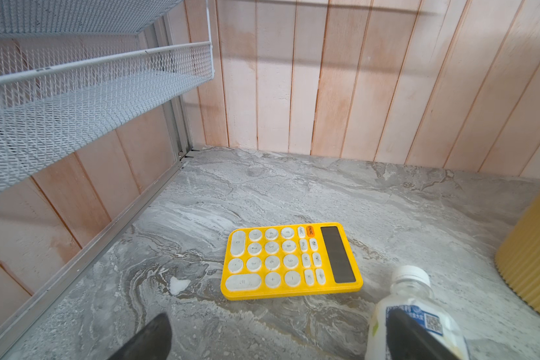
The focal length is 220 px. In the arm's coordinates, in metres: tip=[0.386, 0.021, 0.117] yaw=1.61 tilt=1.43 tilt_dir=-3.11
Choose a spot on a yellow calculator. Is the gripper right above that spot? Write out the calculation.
Yellow calculator: at (290, 258)
Where the gripper would land: below the picture
Gap right in the picture ≈ 0.014 m
Gap up in the picture ≈ 0.105 m
Picture right, in the arm's axes = (cos(yaw), sin(yaw)) = (cos(1.61), sin(1.61)) = (-0.039, 0.999)
Picture up, in the arm's axes = (-sin(yaw), cos(yaw)) = (-0.999, -0.039)
Move = gap right × picture right + gap up × picture up = 0.014 × (-0.039, 0.999) + 0.105 × (-0.999, -0.039) = (-0.105, 0.010) m
Goal = tip + move = (0.386, 0.021) + (-0.105, 0.010) = (0.281, 0.031) m
Length of the move = √((-0.105)² + 0.010²) = 0.105 m
Lined up (within 0.02 m)? 0.105 ≥ 0.02, so no
